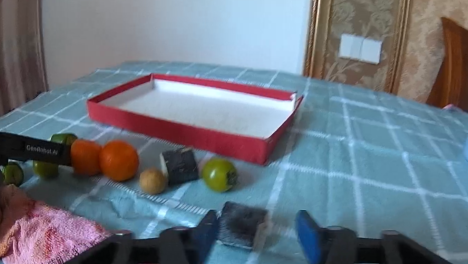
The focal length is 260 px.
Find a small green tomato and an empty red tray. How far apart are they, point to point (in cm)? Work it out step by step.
Small green tomato: at (220, 174), depth ≈ 23.9 cm
Empty red tray: at (177, 128), depth ≈ 30.3 cm
Offset across the image ≈ 8.1 cm
Depth offset = 30.3 − 23.9 = 6.4 cm
Total distance = √(offset across the image² + depth offset²) = √(8.1² + 6.4²) = 10.3 cm
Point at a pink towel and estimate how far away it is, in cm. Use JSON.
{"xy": [49, 235], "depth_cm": 14.2}
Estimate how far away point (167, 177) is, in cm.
24.4
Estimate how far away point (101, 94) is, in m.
0.38
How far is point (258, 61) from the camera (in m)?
0.96
